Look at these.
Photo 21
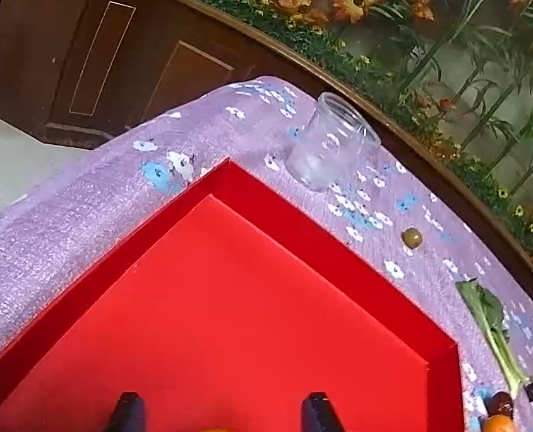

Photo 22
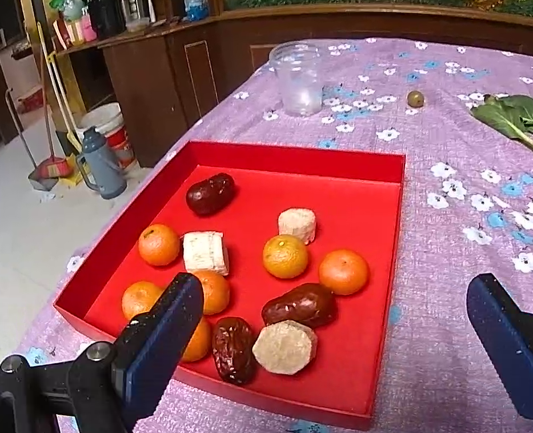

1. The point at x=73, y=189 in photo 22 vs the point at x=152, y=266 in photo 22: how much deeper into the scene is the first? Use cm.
about 158.1cm
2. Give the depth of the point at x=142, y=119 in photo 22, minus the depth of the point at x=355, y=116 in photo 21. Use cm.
126.1cm
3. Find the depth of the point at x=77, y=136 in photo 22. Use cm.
about 187.5cm
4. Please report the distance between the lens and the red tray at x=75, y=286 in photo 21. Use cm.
about 13.3cm
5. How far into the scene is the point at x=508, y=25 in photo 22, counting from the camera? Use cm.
about 93.8cm
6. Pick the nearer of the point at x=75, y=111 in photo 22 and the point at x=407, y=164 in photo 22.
the point at x=407, y=164 in photo 22
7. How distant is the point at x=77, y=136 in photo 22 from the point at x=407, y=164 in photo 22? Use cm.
about 205.5cm
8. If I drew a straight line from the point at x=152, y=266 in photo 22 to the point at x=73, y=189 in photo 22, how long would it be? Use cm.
about 191.7cm
